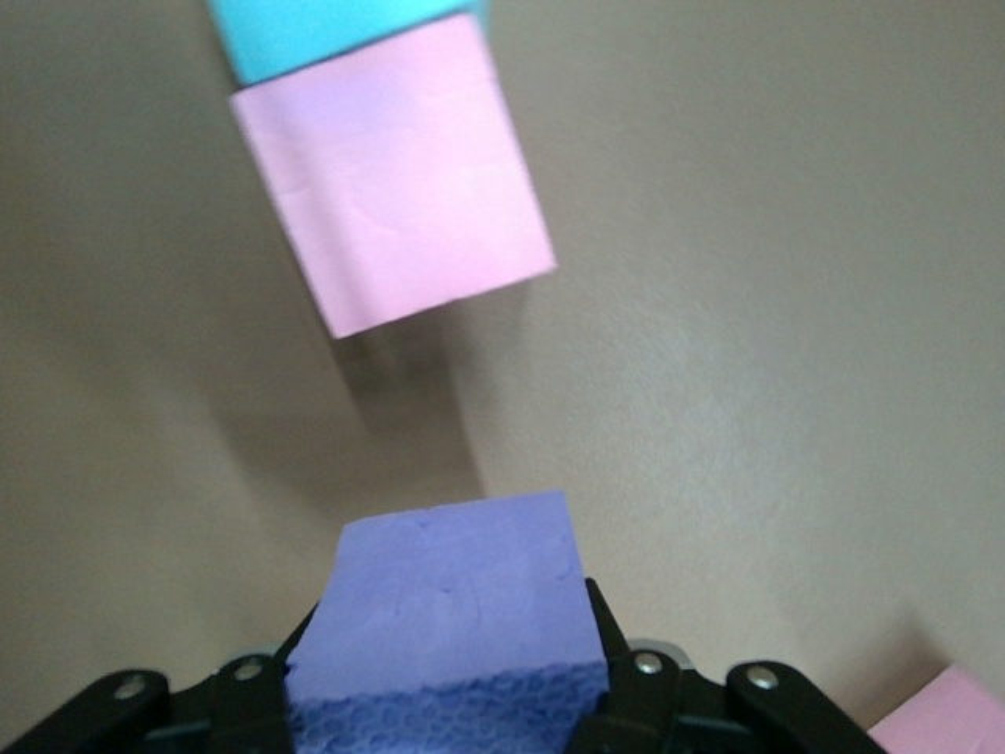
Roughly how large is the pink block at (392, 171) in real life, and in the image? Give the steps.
True size ≈ 6.1 cm
Edges: (351, 53), (439, 304)
Size in pixels = √((439 - 351)² + (304 - 53)²) = 266 px
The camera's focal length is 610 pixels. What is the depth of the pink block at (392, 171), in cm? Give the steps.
Distance = focal length × true size / size in pixels = 610 × 6.1 / 266 = 14.0 cm
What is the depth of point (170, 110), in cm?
19.0
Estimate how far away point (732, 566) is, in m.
0.24
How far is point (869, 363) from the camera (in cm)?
22.4
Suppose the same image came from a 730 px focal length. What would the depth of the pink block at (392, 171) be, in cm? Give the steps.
Distance = focal length × true size / size in pixels = 730 × 6.1 / 266 = 16.7 cm
